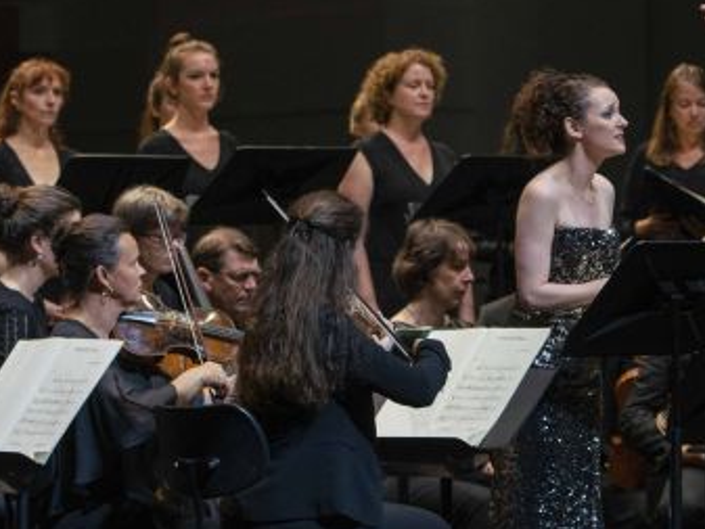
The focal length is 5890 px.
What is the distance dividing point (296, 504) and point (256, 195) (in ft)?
14.0

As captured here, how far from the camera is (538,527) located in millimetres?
15106

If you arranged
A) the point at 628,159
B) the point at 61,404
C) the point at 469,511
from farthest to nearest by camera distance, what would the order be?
the point at 628,159, the point at 469,511, the point at 61,404

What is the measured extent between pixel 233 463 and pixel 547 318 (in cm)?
186

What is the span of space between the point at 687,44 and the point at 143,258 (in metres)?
8.06

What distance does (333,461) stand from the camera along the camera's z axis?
46.0 ft

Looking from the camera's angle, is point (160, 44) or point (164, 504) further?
point (160, 44)

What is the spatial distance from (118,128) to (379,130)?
6.41 m

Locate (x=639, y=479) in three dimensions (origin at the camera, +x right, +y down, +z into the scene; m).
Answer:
(0.82, 0.62, 16.81)

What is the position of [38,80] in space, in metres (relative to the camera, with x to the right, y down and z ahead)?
(-1.04, -0.61, 19.53)

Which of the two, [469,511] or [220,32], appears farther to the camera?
[220,32]

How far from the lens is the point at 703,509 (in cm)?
1584

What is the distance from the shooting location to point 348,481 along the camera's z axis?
14038 millimetres

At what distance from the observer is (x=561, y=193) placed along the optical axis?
15.2 m

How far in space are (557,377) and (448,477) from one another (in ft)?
3.53

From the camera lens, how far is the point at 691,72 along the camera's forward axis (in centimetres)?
1953

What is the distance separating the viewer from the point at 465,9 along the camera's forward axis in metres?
23.4

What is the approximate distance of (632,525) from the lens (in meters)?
17.0

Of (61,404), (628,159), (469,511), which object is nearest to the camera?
(61,404)

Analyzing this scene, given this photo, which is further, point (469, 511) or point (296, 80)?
point (296, 80)

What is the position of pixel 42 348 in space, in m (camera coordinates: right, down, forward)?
(-0.73, 0.20, 13.91)

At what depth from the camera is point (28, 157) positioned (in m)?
19.6

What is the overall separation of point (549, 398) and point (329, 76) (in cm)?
822
